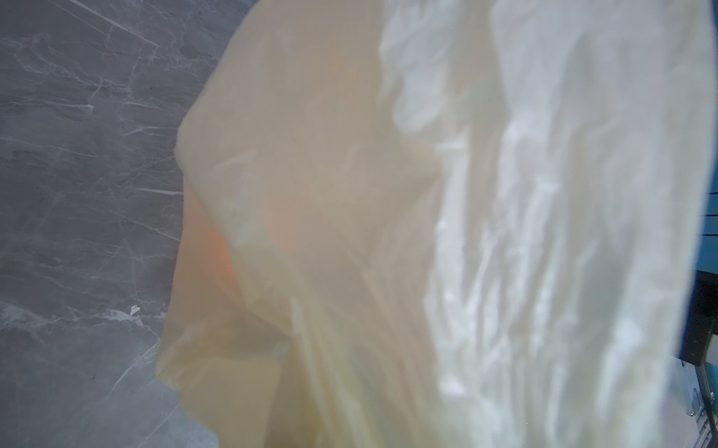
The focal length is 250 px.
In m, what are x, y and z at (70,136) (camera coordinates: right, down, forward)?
(-0.215, -0.060, 0.193)

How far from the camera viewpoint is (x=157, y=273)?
0.209m

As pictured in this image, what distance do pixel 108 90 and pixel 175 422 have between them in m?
0.261

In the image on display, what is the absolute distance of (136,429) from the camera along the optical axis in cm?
20.2

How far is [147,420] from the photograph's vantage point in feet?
0.670

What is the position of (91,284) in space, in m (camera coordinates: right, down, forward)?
(-0.200, 0.047, 0.194)

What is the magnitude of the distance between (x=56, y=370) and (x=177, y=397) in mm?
85

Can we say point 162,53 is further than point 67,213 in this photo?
Yes

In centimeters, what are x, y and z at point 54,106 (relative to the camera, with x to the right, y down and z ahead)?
(-22.5, -8.1, 19.0)

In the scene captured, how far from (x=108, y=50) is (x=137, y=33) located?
0.027 metres

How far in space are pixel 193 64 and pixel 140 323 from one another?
0.212 m

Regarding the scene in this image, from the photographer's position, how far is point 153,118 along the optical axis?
21.2cm

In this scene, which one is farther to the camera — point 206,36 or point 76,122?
point 206,36

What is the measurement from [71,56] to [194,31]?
91 mm

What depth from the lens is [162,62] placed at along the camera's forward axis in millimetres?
215

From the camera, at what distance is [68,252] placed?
19.0 centimetres

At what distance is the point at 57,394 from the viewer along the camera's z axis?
0.610 feet

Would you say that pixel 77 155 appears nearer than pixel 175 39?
Yes

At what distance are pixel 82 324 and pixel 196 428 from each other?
0.394 feet

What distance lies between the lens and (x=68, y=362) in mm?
188

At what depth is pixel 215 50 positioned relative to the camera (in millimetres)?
230
